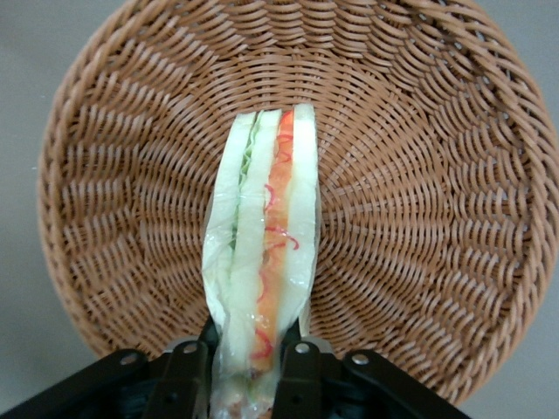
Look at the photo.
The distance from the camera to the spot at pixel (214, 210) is 6.0 in.
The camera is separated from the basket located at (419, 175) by 8.5 in.
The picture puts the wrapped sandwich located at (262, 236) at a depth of 5.7 in.
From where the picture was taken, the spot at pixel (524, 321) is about 7.2 in away.
